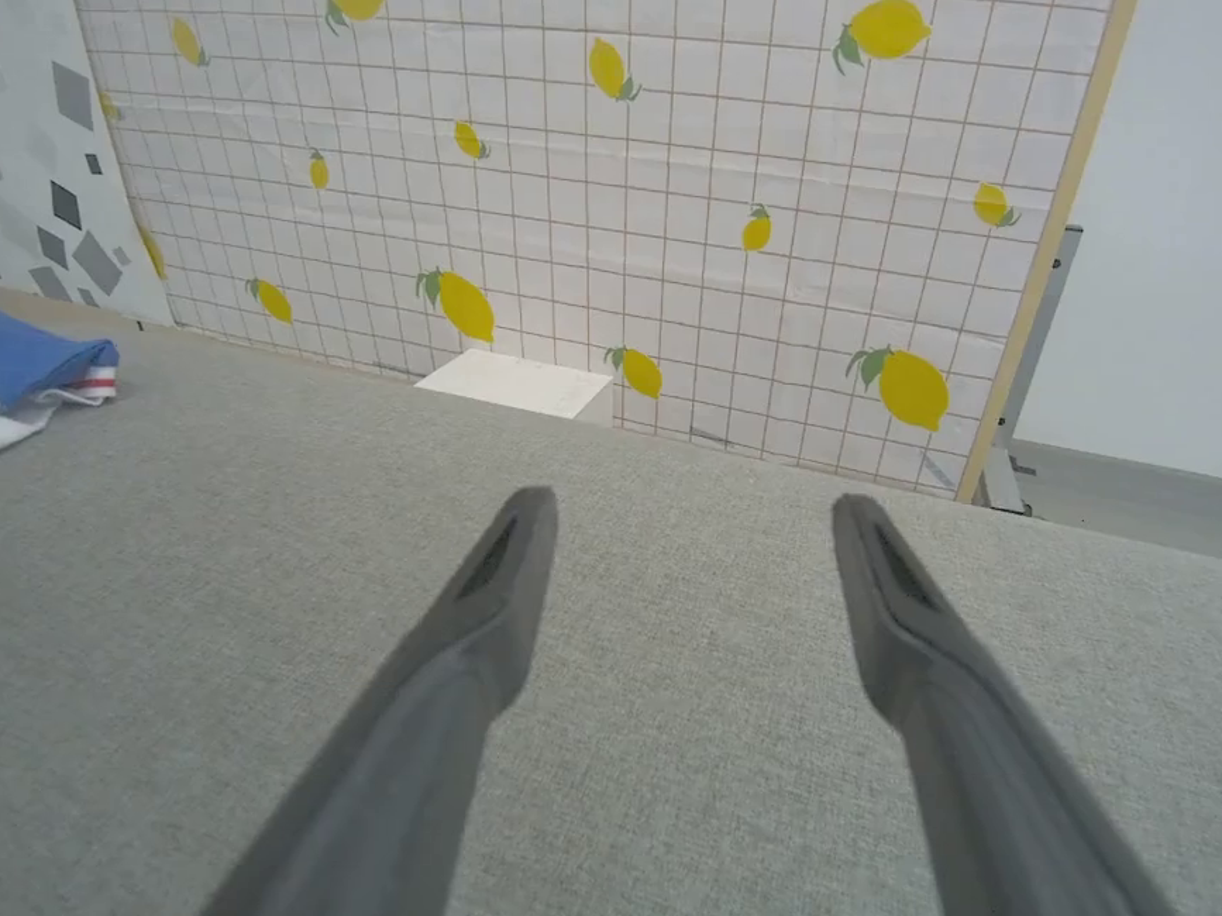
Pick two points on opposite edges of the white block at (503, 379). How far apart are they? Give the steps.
True size ≈ 22.4 cm
Opposite edges: (441, 367), (612, 402)
Size in pixels = √((612 - 441)² + (402 - 367)²) = 175 px
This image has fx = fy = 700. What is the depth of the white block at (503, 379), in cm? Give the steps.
Depth = focal length · true size / size in pixels = 700 · 22.4 / 175 = 89.6 cm
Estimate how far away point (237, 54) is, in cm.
82.5
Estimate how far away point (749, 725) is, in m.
0.205
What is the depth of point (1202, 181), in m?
0.718
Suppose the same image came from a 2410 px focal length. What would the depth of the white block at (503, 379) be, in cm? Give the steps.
Depth = focal length · true size / size in pixels = 2410 · 22.4 / 175 = 308.5 cm
